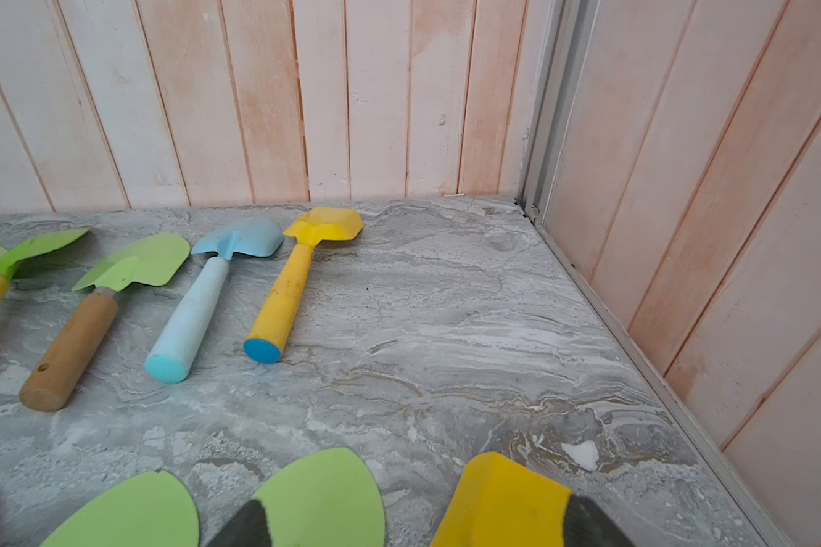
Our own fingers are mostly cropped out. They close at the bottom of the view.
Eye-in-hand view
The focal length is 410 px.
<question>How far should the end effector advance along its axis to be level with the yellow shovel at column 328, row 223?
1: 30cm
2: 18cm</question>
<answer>1: 30cm</answer>
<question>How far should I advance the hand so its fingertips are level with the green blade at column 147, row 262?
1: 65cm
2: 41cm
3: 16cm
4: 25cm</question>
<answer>4: 25cm</answer>
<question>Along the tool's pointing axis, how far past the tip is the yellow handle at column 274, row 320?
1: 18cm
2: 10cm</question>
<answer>1: 18cm</answer>
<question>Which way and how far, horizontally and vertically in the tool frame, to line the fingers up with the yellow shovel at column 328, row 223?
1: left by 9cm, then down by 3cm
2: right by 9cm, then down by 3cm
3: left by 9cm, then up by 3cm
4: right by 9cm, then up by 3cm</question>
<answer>1: left by 9cm, then down by 3cm</answer>
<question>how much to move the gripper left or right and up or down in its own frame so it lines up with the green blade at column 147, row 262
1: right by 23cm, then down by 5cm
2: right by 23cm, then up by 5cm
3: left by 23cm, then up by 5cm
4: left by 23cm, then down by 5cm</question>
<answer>4: left by 23cm, then down by 5cm</answer>
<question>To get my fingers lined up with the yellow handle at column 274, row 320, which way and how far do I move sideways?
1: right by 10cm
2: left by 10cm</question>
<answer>2: left by 10cm</answer>
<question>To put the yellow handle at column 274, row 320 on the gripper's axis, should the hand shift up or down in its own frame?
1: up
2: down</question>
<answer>2: down</answer>
